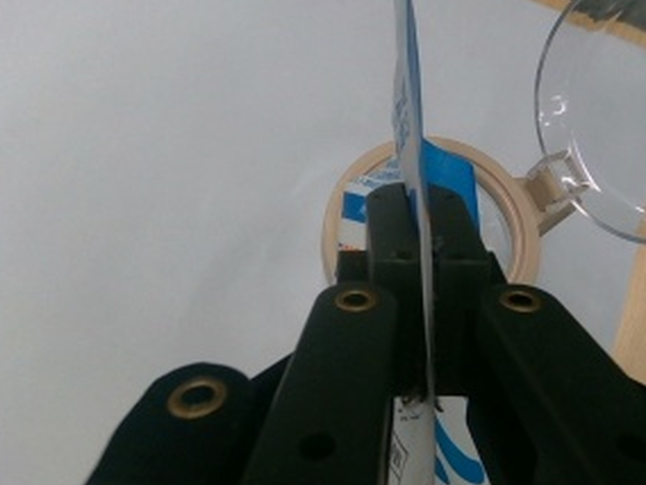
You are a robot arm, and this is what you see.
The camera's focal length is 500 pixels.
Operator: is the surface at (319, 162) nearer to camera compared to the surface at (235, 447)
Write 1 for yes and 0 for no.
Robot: 0
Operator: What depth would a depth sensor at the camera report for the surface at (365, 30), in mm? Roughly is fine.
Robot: 312
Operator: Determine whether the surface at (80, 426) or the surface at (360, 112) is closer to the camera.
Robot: surface at (80, 426)
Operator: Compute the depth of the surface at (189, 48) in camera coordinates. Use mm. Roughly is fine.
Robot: 306
